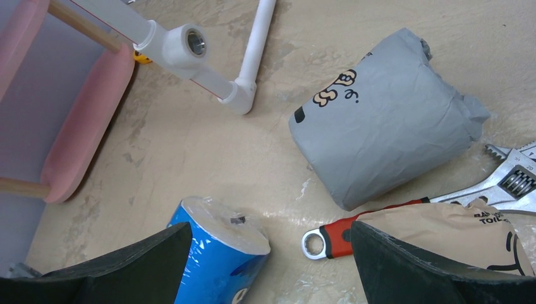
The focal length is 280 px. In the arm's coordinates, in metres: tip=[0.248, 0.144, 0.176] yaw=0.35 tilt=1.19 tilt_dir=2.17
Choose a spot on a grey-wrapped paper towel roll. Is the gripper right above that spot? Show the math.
Grey-wrapped paper towel roll: at (389, 123)
Going straight down, the gripper lands at: (355, 242)
Offset right in the picture ≈ 0.062 m
Offset up in the picture ≈ 0.076 m
Picture right, in the arm's axes = (cos(yaw), sin(yaw)) = (cos(0.35), sin(0.35)) = (0.939, 0.343)
Picture up, in the arm's axes = (-sin(yaw), cos(yaw)) = (-0.343, 0.939)
Move = offset right · picture right + offset up · picture up = 0.062 · (0.939, 0.343) + 0.076 · (-0.343, 0.939) = (0.032, 0.093) m
Target = tip + move = (0.248, 0.144) + (0.032, 0.093) = (0.280, 0.237) m
Distance to move = √(0.032² + 0.093²) = 0.098 m
Lined up (within 0.02 m)? 0.098 ≥ 0.02, so no
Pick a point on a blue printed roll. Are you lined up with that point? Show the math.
Blue printed roll: at (229, 248)
Going straight down, the gripper lands at: (355, 242)
Offset right in the picture ≈ -0.087 m
Offset up in the picture ≈ -0.005 m
Picture right, in the arm's axes = (cos(yaw), sin(yaw)) = (cos(0.35), sin(0.35)) = (0.939, 0.343)
Picture up, in the arm's axes = (-sin(yaw), cos(yaw)) = (-0.343, 0.939)
Move = offset right · picture right + offset up · picture up = -0.087 · (0.939, 0.343) + (-0.005) · (-0.343, 0.939) = (-0.080, -0.035) m
Target = tip + move = (0.248, 0.144) + (-0.080, -0.035) = (0.168, 0.109) m
Distance to move = √((-0.080)² + (-0.035)²) = 0.087 m
Lined up (within 0.02 m)? 0.087 ≥ 0.02, so no
